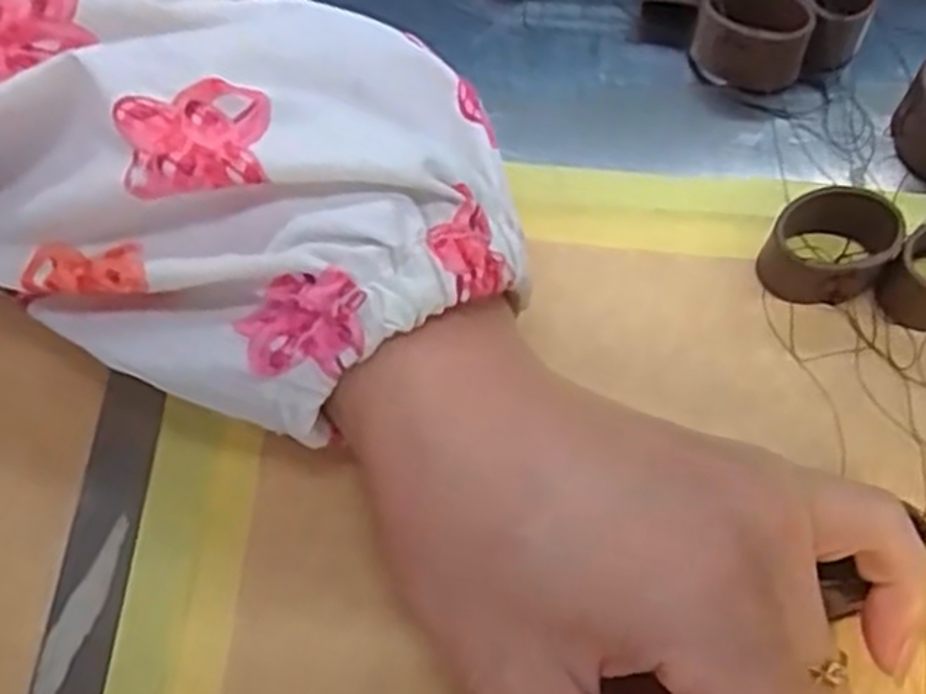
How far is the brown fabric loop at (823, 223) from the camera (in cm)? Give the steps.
Opposite edges: (760, 249), (901, 249)
Real span ≈ 3.5 cm
Apparent span = 901 - 760 = 141 px
Focal length ≈ 940 px
Distance = focal length · real span / apparent span = 940 · 3.5 / 141 = 23.3 cm
